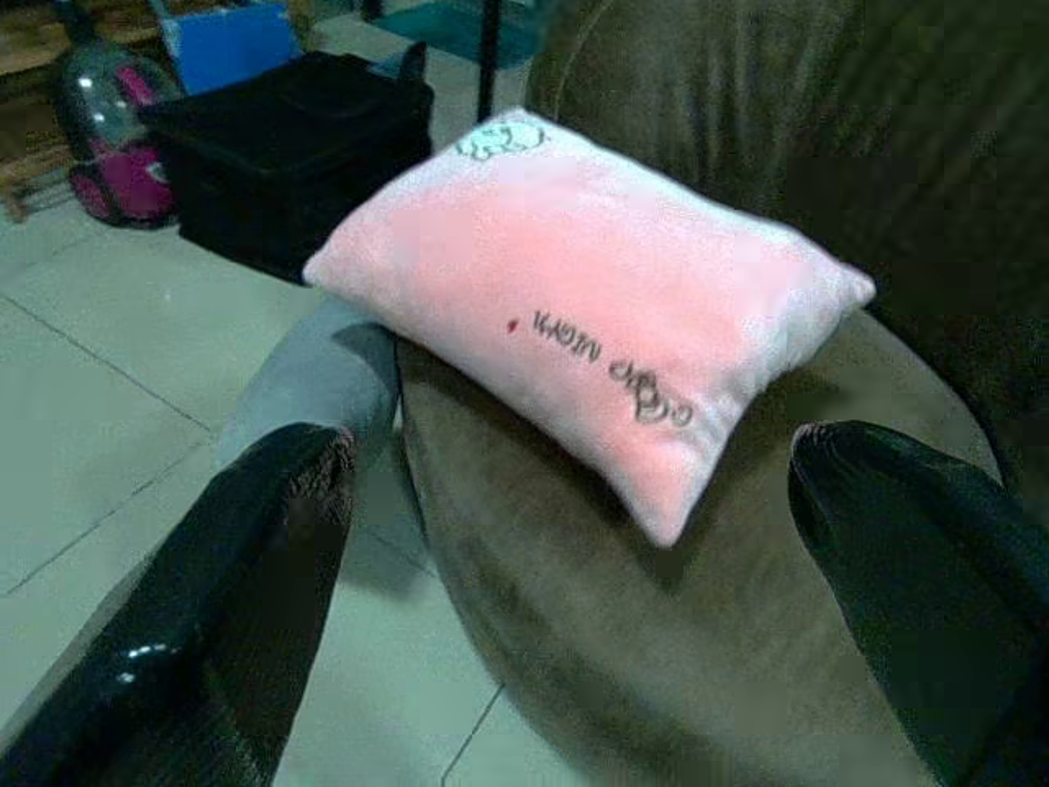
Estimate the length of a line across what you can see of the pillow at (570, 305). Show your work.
Real size ~ 23.0 cm
Opposite edges: (501, 398), (666, 178)
Apparent size = sqrt((666 - 501)**2 + (398 - 178)**2) = 275 px
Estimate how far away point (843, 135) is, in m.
0.709
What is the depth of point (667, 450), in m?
0.422
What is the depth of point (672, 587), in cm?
47.8
